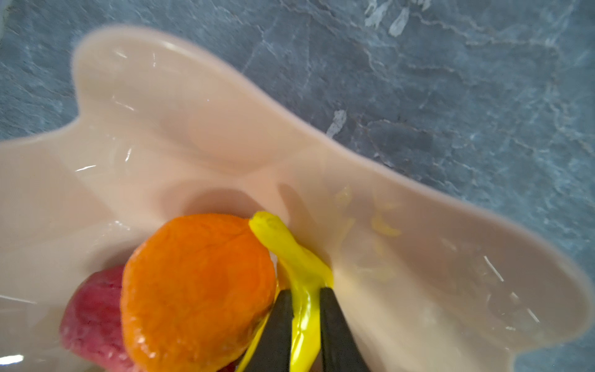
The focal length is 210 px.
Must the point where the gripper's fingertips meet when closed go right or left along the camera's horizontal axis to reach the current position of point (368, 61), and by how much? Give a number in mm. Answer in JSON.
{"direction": "right", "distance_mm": 32}

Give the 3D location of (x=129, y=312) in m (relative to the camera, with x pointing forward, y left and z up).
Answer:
(0.077, 0.064, -0.045)

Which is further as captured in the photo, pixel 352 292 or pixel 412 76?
pixel 352 292

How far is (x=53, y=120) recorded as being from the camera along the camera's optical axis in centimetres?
12.1

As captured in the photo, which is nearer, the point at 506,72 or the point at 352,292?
the point at 506,72

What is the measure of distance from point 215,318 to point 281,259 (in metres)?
0.034

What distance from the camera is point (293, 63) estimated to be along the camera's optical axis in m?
0.101

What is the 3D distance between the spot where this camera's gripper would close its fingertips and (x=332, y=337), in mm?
30

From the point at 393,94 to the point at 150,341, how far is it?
0.136m

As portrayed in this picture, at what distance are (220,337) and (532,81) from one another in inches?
6.50

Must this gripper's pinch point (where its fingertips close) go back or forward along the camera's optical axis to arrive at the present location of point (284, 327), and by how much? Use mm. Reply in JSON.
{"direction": "back", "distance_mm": 24}

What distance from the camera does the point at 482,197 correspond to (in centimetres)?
10.6

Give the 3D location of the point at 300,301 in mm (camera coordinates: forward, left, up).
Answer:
(97, 0, -51)

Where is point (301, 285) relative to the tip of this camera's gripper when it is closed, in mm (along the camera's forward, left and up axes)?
(4, -1, 6)

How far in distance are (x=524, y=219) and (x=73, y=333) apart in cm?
23.8

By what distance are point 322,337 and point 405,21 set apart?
12.4 cm

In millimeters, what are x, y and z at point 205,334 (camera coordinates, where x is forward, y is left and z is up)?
(80, 37, -54)

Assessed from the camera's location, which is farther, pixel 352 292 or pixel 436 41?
pixel 352 292

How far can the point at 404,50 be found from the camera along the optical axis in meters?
0.094

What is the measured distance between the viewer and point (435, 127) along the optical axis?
10.0 cm

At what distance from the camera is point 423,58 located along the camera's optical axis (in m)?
0.094

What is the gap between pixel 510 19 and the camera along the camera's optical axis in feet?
0.283

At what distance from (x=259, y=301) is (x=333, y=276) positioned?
0.166 feet

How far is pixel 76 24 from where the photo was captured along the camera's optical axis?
0.357 ft

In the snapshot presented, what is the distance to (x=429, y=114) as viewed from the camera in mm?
99
